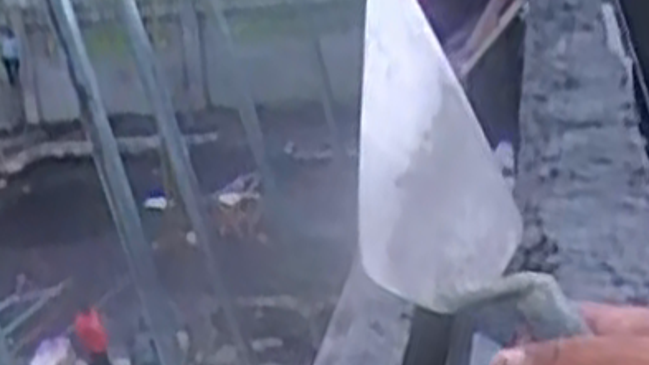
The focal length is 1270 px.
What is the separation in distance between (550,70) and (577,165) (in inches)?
13.90

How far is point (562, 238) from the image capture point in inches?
33.87

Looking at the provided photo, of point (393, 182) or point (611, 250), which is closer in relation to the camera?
point (393, 182)

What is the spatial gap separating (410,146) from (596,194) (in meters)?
0.383

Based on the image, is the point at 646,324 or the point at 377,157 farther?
the point at 377,157

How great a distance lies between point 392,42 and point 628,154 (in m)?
0.462

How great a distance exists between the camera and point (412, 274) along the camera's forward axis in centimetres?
57.9

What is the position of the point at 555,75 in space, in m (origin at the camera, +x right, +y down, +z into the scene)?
(0.243, -0.113, 1.348)

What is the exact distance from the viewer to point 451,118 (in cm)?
60.9

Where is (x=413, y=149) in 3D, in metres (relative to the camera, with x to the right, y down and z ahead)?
(0.041, -0.015, 0.587)

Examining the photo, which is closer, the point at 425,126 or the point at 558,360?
the point at 558,360

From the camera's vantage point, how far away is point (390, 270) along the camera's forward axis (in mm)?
581

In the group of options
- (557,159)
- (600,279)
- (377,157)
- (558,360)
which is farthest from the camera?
(557,159)

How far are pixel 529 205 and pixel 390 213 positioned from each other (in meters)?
0.416

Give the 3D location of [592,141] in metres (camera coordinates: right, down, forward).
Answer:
(0.225, -0.034, 1.075)

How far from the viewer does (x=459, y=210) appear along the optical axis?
0.591 m

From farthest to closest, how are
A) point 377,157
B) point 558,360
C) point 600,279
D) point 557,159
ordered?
point 557,159 → point 600,279 → point 377,157 → point 558,360

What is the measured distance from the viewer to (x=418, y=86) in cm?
59.4

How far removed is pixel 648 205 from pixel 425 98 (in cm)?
36.2

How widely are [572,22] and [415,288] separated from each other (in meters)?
0.954

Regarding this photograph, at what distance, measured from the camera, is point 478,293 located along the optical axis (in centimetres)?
56.6

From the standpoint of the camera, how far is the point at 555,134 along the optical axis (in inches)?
44.70

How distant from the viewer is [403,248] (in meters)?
0.576
